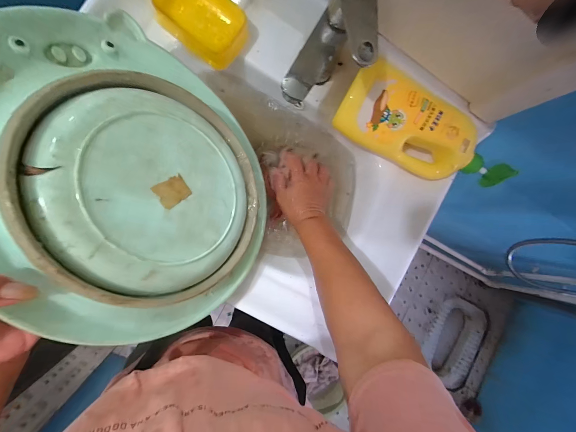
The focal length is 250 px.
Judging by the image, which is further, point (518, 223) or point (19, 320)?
point (518, 223)

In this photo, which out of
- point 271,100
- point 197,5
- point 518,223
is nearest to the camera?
point 197,5

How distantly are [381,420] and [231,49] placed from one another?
0.492m

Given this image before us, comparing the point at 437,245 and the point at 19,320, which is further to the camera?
the point at 437,245

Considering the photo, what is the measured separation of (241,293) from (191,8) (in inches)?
17.09

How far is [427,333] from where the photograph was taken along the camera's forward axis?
1.343 m

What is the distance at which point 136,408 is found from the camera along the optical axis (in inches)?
8.27

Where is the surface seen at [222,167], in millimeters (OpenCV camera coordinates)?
(-88, -64, 329)

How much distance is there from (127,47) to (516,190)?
1193 mm

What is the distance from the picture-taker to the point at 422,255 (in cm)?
131.1

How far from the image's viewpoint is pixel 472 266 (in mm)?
1123

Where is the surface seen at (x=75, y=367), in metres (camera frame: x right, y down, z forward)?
(-0.668, 0.477, 0.774)

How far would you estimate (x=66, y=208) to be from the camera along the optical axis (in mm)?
202

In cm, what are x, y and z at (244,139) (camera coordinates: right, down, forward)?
(-6.6, -11.6, 37.6)

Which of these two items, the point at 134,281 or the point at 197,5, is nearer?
the point at 134,281

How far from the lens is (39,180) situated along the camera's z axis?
0.195m

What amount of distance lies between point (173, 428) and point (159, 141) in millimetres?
261

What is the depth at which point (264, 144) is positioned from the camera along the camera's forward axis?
437 millimetres

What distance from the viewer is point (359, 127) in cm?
38.3

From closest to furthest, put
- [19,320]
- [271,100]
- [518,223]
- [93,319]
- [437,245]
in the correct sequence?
[19,320]
[93,319]
[271,100]
[518,223]
[437,245]

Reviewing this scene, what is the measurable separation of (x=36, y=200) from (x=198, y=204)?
13.8cm

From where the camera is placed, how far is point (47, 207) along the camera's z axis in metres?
0.196

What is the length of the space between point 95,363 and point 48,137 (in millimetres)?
964
